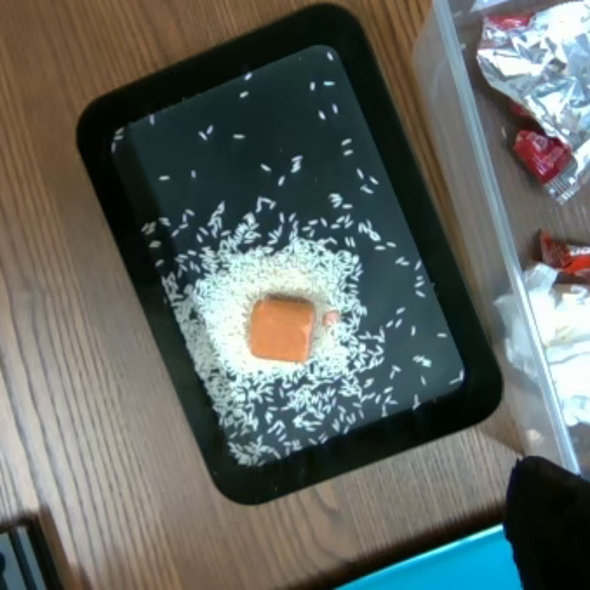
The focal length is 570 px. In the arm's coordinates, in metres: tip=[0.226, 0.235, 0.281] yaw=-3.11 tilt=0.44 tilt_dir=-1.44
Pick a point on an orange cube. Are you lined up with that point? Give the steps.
Orange cube: pixel (282, 319)
Where the gripper would land: (256, 325)
Error right in the image ≈ 0.016 m
Error up in the image ≈ 0.004 m
Image right, in the arm's axes = (cos(yaw), sin(yaw)) = (cos(-3.11), sin(-3.11)) = (-1.000, -0.032)
Image up, in the arm's axes = (-sin(yaw), cos(yaw)) = (0.032, -1.000)
Move = error right * image right + error up * image up = 0.016 * (-1.000, -0.032) + 0.004 * (0.032, -1.000) = (-0.016, -0.005) m
New position = tip + move = (0.226, 0.235) + (-0.016, -0.005) = (0.210, 0.230) m
Distance to move = sqrt((-0.016)^2 + (-0.005)^2) = 0.017 m
Lined up (within 0.02 m)? 0.017 < 0.02, so yes
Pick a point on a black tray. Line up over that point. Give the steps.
Black tray: pixel (321, 25)
Where the gripper would land: (256, 325)
Error right in the image ≈ 0.038 m
Error up in the image ≈ 0.194 m
Image right, in the arm's axes = (cos(yaw), sin(yaw)) = (cos(-3.11), sin(-3.11)) = (-1.000, -0.032)
Image up, in the arm's axes = (-sin(yaw), cos(yaw)) = (0.032, -1.000)
Move = error right * image right + error up * image up = 0.038 * (-1.000, -0.032) + 0.194 * (0.032, -1.000) = (-0.032, -0.195) m
New position = tip + move = (0.226, 0.235) + (-0.032, -0.195) = (0.194, 0.040) m
Distance to move = sqrt((-0.032)^2 + (-0.195)^2) = 0.198 m
Lined up to begin with (within 0.02 m)? 0.198 >= 0.02, so no
